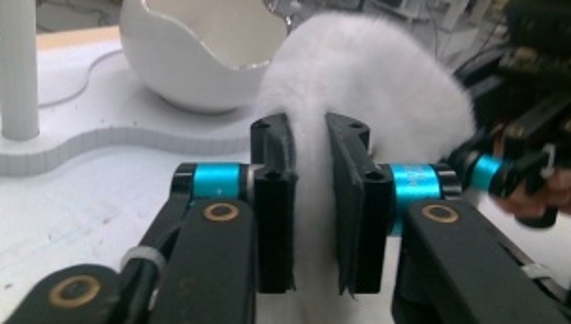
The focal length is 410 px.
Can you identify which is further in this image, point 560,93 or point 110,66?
point 110,66

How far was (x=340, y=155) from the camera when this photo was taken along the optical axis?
0.096 meters

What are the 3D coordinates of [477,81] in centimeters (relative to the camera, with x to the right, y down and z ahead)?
(10.7, -4.5, 23.0)

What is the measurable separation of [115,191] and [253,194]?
0.188 m

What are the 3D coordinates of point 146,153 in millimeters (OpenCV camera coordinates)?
(-100, -6, 288)

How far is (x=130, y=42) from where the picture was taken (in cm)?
29.0

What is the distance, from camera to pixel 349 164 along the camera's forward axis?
0.089 metres

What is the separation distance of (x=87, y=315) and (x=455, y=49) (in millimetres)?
3186

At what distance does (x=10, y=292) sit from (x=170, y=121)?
0.159 meters

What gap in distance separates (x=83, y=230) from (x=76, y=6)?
2370 mm

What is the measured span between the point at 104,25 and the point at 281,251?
2.298 metres

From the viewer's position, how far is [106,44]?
0.400 meters

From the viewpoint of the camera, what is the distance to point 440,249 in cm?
6.5

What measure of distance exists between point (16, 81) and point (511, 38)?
273mm

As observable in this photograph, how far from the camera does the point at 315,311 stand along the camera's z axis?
9.7 centimetres

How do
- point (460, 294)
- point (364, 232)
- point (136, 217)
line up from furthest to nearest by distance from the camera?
point (136, 217) > point (364, 232) > point (460, 294)

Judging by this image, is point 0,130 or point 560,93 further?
point 0,130

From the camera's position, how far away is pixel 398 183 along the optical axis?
0.293ft

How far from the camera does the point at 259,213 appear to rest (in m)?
0.088

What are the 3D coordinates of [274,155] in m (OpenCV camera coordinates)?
(-0.003, -0.002, 0.098)

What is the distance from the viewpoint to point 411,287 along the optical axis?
0.079m

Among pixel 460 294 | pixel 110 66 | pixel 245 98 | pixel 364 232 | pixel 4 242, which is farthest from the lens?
pixel 110 66

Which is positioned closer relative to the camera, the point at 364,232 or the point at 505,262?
the point at 505,262
